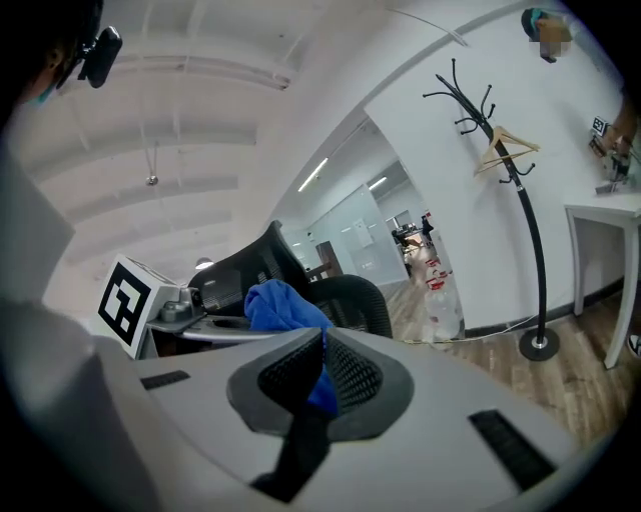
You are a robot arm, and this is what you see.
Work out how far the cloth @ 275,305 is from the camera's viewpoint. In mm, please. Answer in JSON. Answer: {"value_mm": 149}
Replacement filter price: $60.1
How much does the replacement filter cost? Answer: The replacement filter costs $60.1.
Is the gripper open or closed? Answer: Closed, or nearly so
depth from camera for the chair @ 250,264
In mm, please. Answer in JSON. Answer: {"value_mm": 311}
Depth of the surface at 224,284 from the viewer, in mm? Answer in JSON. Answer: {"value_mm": 322}
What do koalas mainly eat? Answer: Koalas mainly eat eucalyptus leaves.
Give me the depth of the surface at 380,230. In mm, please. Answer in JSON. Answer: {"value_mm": 3179}
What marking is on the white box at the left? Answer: A black and white square marker
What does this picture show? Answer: A fisheye view from a gripper shows a white-walled office with a dark mesh chair, a blue cloth, a coat rack and people at the edges.
